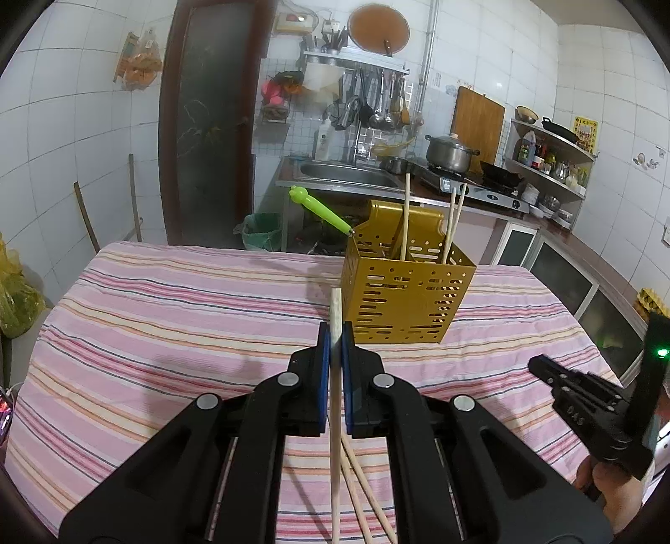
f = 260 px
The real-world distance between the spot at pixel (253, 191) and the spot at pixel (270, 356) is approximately 1.4 m.
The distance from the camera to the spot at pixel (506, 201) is 1.2 m.
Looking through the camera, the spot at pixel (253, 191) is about 1.5 m away.
